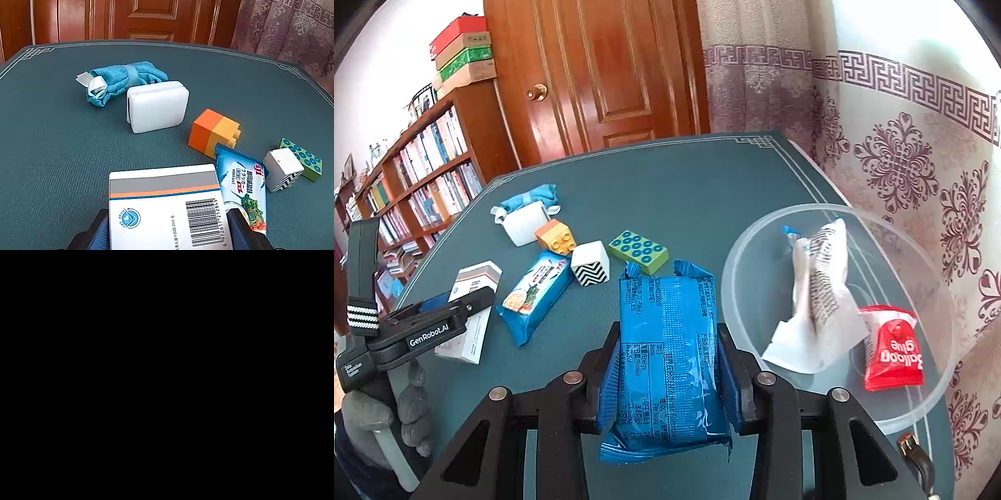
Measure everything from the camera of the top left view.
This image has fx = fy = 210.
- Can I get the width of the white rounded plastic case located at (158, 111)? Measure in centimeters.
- 6.4 centimeters.
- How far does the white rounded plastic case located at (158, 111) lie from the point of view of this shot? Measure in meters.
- 0.210 meters.
